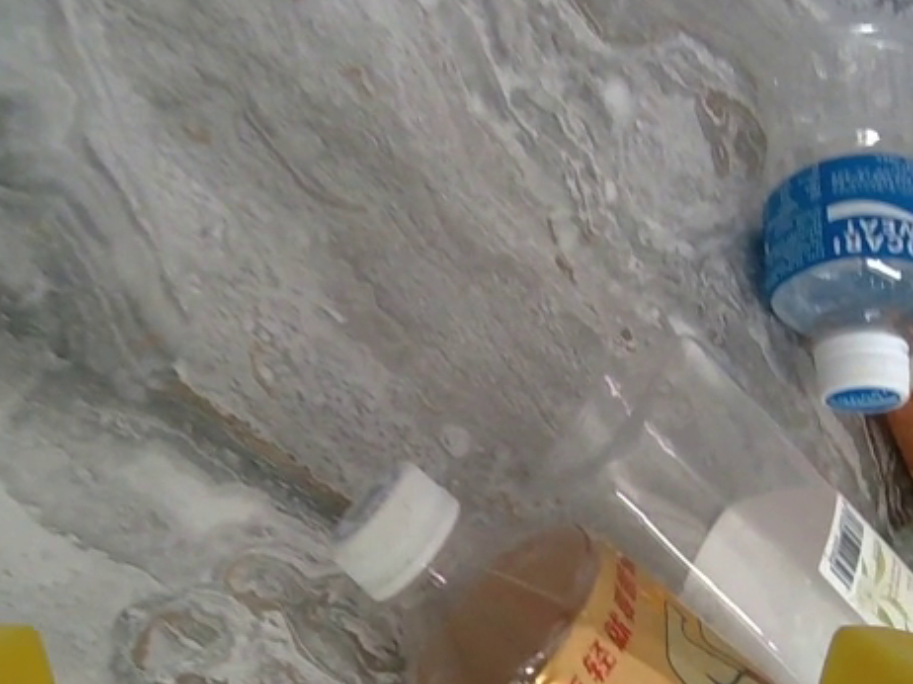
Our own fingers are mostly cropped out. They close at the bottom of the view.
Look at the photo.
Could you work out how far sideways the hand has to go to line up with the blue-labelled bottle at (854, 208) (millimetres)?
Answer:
right by 154 mm
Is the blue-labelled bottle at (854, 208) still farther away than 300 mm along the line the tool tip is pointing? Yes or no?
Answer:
no
